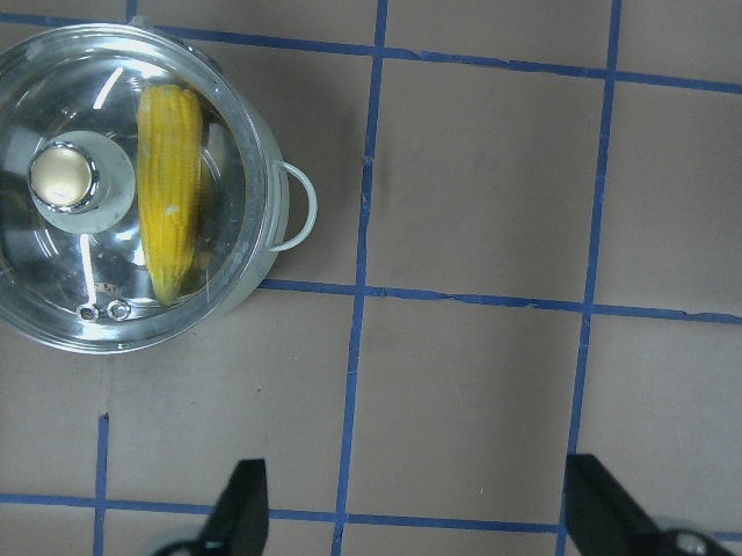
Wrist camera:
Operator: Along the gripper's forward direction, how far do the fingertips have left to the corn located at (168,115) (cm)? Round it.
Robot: That'd be 29 centimeters.
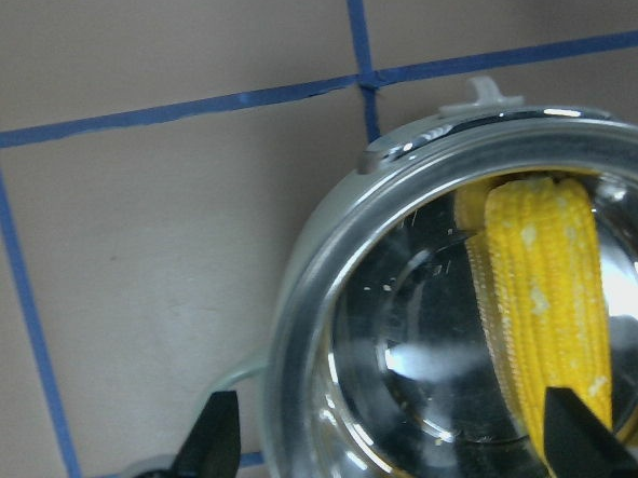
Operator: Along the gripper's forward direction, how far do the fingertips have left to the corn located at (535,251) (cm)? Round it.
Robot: That'd be 10 centimeters.
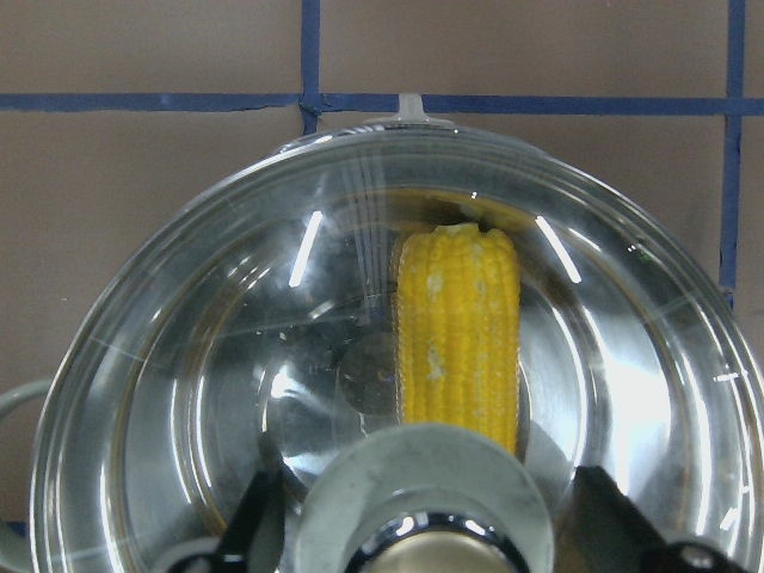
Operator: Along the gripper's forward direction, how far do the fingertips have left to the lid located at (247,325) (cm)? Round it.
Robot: That'd be 10 centimeters.
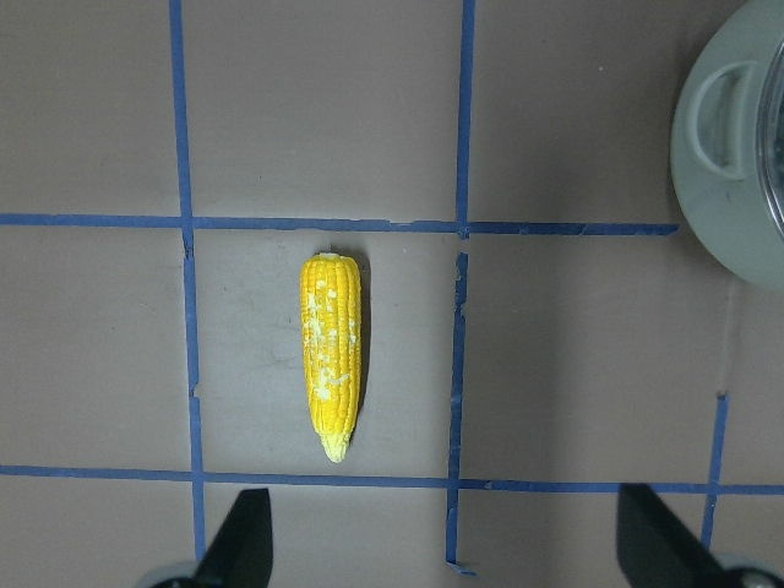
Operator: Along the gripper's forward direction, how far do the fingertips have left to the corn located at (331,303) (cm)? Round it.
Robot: That'd be 31 centimeters.
